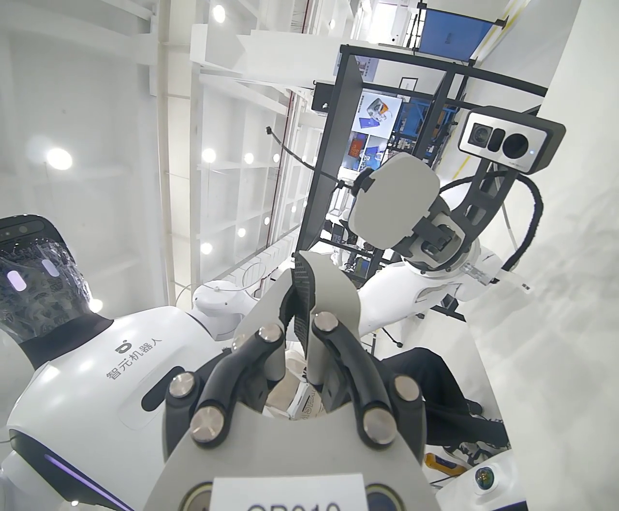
Depth comparison of point 388,41 and point 529,327: the farther is point 388,41.
From where the picture was taken, point 175,211 is about 3.20 meters away.
Out of point 72,149 and point 105,364, closest to the camera is point 105,364.
Point 388,41 and point 174,141 sit about 3.80 meters from each other.
